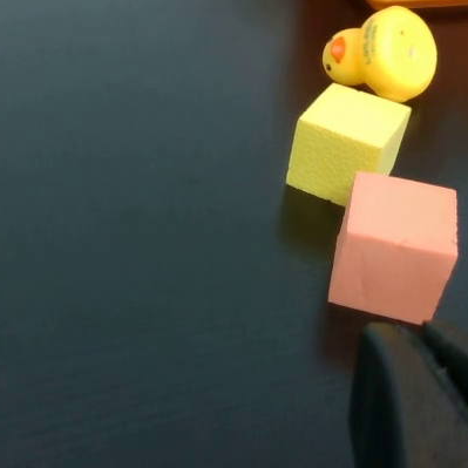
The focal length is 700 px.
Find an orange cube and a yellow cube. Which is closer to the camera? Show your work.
Orange cube: pixel (394, 259), depth ≈ 22.8 cm
Yellow cube: pixel (351, 130), depth ≈ 26.9 cm
Compare the depths: 22.8 < 26.9
Answer: orange cube
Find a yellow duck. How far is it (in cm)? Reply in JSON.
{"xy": [390, 54], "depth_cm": 32.0}
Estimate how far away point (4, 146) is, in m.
0.321
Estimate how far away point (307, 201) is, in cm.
28.9
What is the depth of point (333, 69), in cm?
34.6
